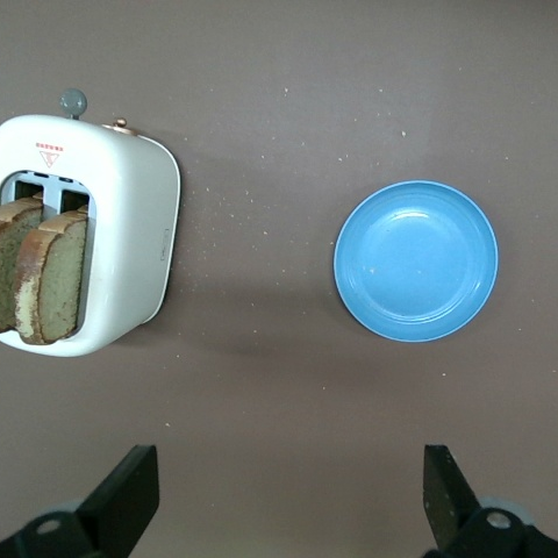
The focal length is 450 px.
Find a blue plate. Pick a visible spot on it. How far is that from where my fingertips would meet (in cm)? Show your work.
Where the fingertips would meet: at (292, 454), depth ≈ 16.4 cm
Blue plate: at (416, 250), depth ≈ 56.2 cm
Ahead = object depth − fingertip depth = 56.2 − 16.4 = 39.8 cm
Right of the fingertips ≈ 12.9 cm
Down from the fingertips ≈ -10.4 cm
Total distance = √(ahead² + right² + down²) = √(39.8² + 12.9² + (-10.4)²) = 43.1 cm
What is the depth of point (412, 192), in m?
0.54
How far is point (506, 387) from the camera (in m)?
0.60
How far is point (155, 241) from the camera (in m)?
0.49
